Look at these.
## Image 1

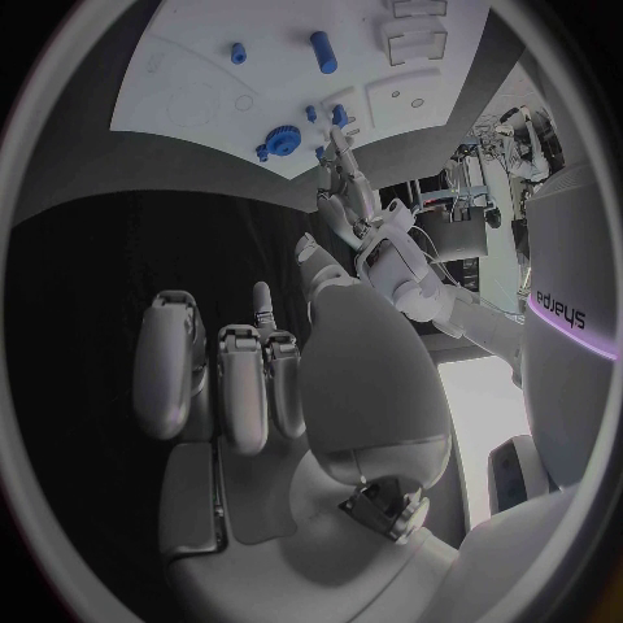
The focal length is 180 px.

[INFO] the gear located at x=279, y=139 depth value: 23.0 cm.
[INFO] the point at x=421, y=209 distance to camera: 113.0 cm.
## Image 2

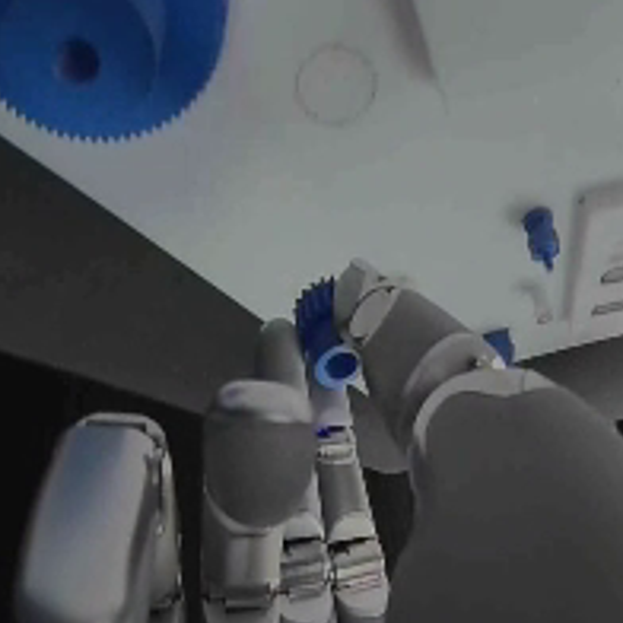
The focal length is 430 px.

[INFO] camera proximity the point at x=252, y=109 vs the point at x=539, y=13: The point at x=539, y=13.
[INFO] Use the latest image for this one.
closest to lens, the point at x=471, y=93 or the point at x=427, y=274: The point at x=471, y=93.
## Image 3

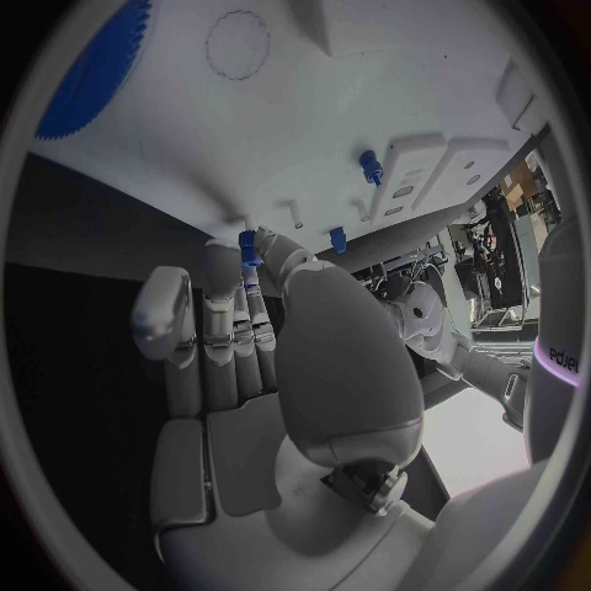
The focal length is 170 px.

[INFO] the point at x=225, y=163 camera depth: 7.8 cm.
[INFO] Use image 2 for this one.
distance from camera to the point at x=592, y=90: 11.5 cm.
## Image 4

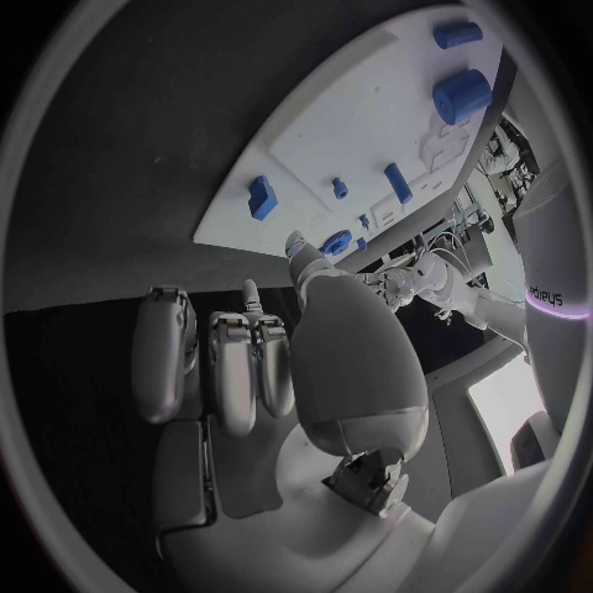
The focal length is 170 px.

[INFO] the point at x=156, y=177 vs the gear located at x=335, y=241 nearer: The point at x=156, y=177.
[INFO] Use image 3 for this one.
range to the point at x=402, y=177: 11.4 cm.
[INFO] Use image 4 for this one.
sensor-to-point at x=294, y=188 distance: 15.5 cm.
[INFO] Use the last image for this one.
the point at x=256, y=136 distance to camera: 9.8 cm.
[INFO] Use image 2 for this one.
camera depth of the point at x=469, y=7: 9.7 cm.
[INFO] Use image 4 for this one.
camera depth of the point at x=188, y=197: 11.6 cm.
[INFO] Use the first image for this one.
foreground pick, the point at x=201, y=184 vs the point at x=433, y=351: The point at x=201, y=184.
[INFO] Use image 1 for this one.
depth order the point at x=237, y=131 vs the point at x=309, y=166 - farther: The point at x=309, y=166.
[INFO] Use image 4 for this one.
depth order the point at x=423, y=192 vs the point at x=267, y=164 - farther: The point at x=423, y=192.
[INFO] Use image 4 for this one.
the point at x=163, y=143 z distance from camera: 7.1 cm.
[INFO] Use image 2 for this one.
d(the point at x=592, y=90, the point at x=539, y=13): 3.6 cm.
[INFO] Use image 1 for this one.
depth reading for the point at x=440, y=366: 192.4 cm.
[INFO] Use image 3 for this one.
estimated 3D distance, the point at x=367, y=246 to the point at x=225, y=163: 34.0 cm.
